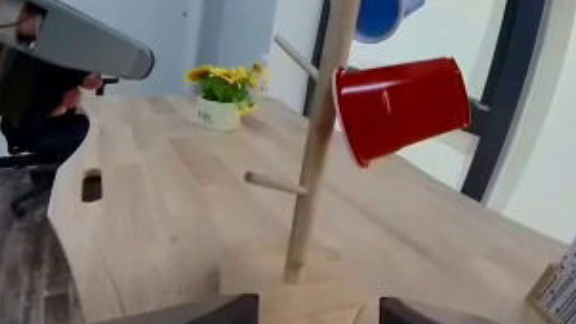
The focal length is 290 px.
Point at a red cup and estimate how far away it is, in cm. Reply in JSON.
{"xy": [397, 105], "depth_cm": 16.9}
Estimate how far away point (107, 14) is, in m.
1.500
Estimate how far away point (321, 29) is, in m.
1.331
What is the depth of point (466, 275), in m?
0.355
